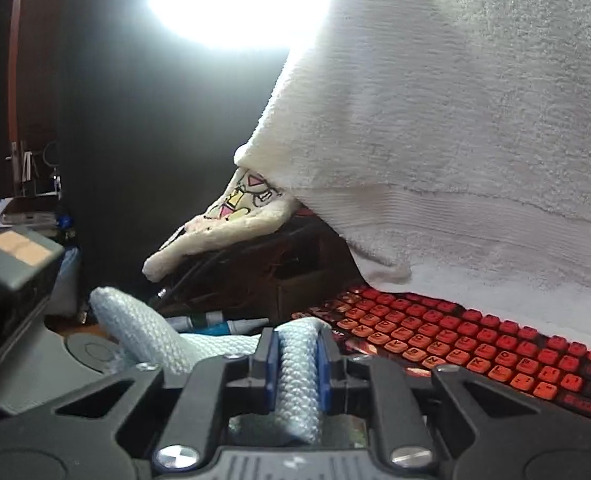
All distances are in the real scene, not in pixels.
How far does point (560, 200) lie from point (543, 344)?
10.9cm

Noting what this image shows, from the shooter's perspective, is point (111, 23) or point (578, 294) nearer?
point (578, 294)

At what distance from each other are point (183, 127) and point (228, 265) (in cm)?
18.3

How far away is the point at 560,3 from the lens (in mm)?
198

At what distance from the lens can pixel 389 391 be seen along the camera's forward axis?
0.258 feet

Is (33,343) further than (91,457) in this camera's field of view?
Yes

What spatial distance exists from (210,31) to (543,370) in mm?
472

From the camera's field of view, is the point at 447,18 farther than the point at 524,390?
Yes

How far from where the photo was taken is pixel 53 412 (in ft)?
0.20

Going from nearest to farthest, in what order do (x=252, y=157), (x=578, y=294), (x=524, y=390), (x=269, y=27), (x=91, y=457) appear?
(x=91, y=457) < (x=524, y=390) < (x=578, y=294) < (x=252, y=157) < (x=269, y=27)

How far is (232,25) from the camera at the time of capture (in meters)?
0.43

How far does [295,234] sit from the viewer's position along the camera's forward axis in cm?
35.9

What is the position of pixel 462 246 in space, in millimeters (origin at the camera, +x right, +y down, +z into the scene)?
(144, 5, 323)

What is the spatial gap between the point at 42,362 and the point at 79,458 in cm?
11.8

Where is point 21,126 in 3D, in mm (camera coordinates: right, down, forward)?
(-1028, -433, 1197)

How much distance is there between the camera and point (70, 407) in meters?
0.07

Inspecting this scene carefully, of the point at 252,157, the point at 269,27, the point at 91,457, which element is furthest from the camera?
the point at 269,27

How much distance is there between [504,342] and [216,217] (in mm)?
278

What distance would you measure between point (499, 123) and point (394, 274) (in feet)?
0.53

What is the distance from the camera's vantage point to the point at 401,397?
0.247 feet

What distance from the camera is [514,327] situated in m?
0.26

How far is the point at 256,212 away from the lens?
0.35 m

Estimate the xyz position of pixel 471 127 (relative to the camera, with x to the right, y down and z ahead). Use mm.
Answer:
(140, -91, 288)
